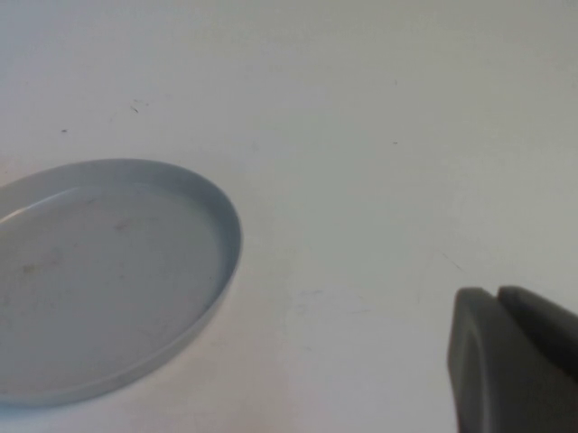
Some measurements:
Tell which is farther away: point (203, 274) or point (172, 170).
point (172, 170)

Point (352, 300) further away than point (256, 95)?
no

I'd like the distance from the camera to point (415, 337). (in centimeters) Roughly is fine. Don't use digits.
twenty-seven centimetres

What distance is point (334, 166) from the camera at, in centimeters? Roughly is fine. Don't use digits.
thirty-eight centimetres

Quick one: depth of point (503, 234), in centimeters? Roughly is fine. Don't use digits.
thirty-two centimetres

How far off is point (203, 274) from point (352, 300), in centimeters? Roughly is fine. Don't use digits.
eight centimetres

